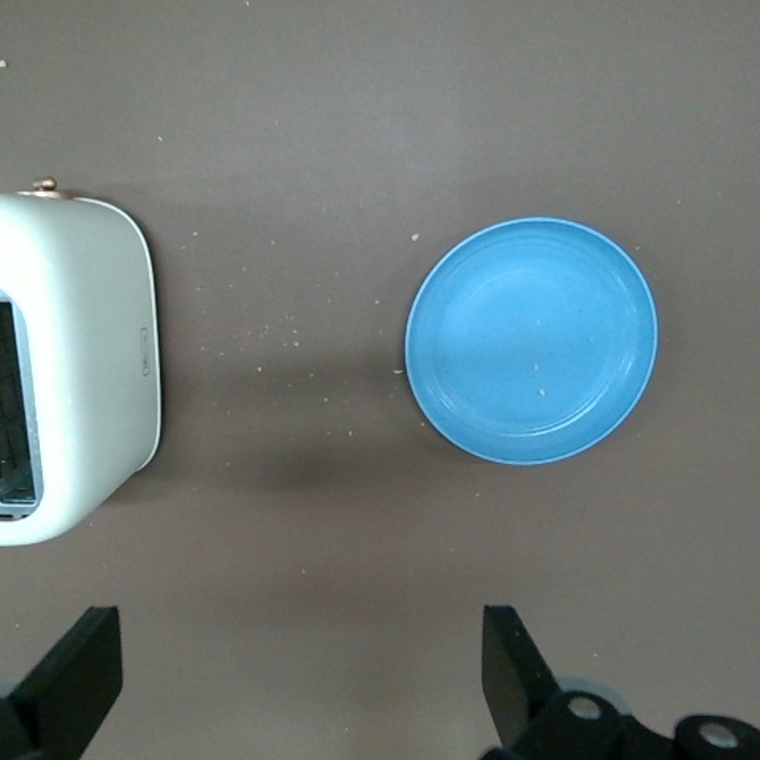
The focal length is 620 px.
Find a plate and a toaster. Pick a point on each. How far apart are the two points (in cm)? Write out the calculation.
Plate: at (532, 339), depth ≈ 50.4 cm
Toaster: at (5, 304), depth ≈ 39.1 cm
Offset across the image ≈ 37.3 cm
Depth offset = 50.4 − 39.1 = 11.3 cm
Straight-line distance = √(offset across the image² + depth offset²) = √(37.3² + 11.3²) = 39.0 cm
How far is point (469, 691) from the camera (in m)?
0.592
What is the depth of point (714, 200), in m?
0.478
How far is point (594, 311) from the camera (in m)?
0.495
